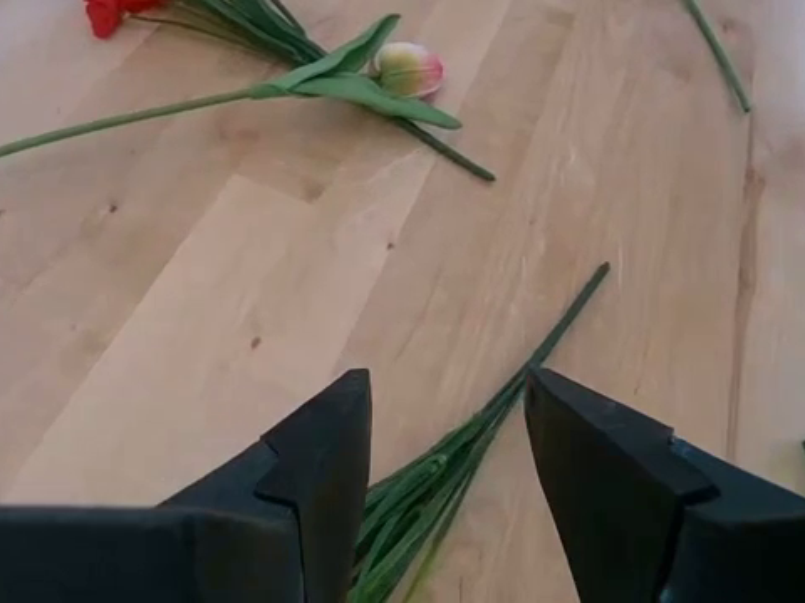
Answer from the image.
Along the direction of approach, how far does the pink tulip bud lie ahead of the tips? 0.239 m
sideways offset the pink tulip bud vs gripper left 0.006 m
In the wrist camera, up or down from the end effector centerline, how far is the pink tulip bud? up 0.079 m
